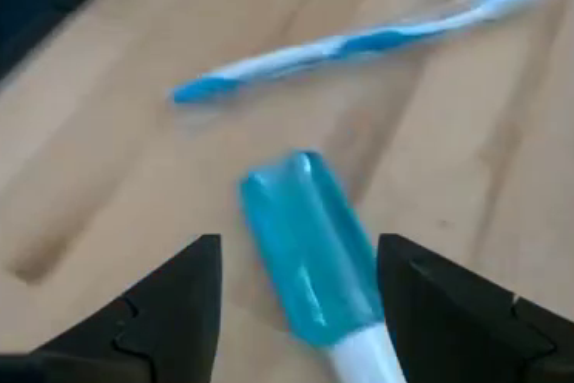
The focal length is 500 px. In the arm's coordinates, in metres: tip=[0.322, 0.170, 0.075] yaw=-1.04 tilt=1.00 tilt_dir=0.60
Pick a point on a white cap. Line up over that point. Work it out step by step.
White cap: at (369, 368)
Spot straight below the gripper: (305, 352)
Gap right in the image ≈ 0.019 m
Gap up in the image ≈ -0.008 m
Image right, in the arm's axes = (cos(yaw), sin(yaw)) = (cos(-1.04), sin(-1.04)) = (0.506, -0.862)
Image up, in the arm's axes = (-sin(yaw), cos(yaw)) = (0.862, 0.506)
Move = gap right × image right + gap up × image up = 0.019 × (0.506, -0.862) + (-0.008) × (0.862, 0.506) = (0.003, -0.020) m
Target = tip + move = (0.322, 0.170) + (0.003, -0.020) = (0.325, 0.150) m
Length of the move = √(0.003² + (-0.020)²) = 0.02022 m
Lined up already (within 0.02 m)? 0.02022 ≥ 0.02, so no
